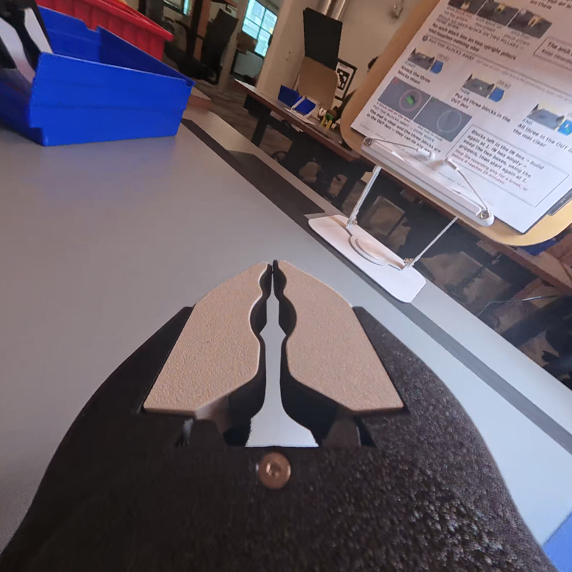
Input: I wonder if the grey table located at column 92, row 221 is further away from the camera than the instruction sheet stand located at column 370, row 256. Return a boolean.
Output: false
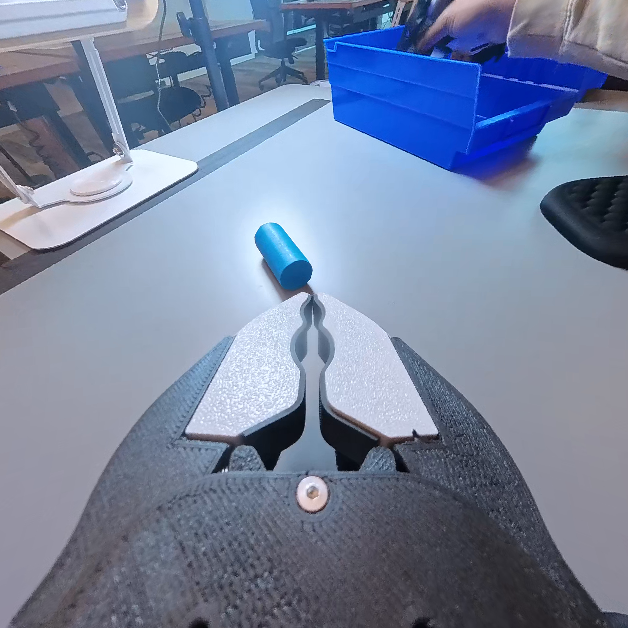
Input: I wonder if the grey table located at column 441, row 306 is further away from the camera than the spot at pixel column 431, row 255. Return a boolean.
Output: false
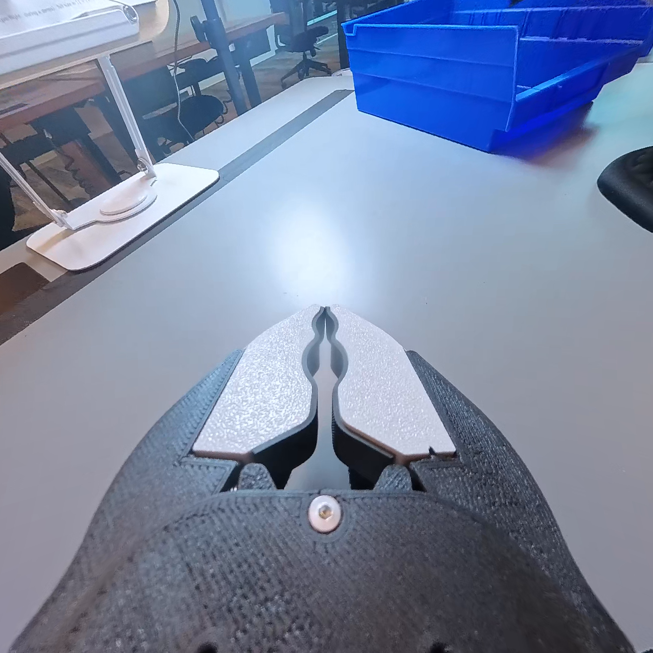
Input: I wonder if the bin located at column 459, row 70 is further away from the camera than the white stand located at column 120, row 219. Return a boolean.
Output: false
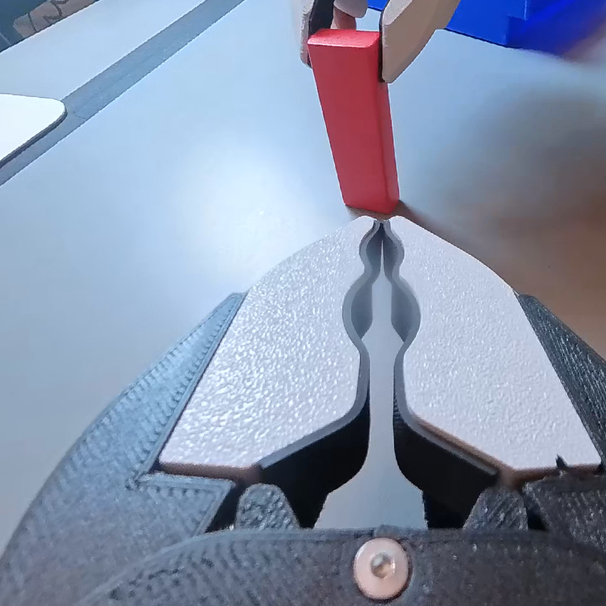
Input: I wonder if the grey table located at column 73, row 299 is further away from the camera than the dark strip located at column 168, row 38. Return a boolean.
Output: false
